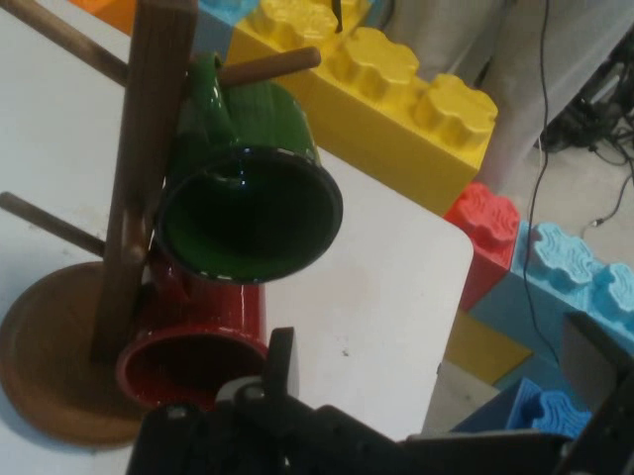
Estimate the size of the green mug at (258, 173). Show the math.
Actual size: about 10.5 cm
Edges: (235, 281), (278, 85)
Apparent size = sqrt((278 - 235)^2 + (281 - 85)^2) = 201 px
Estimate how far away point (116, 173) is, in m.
0.293
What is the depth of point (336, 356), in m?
0.524
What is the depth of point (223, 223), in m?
0.338
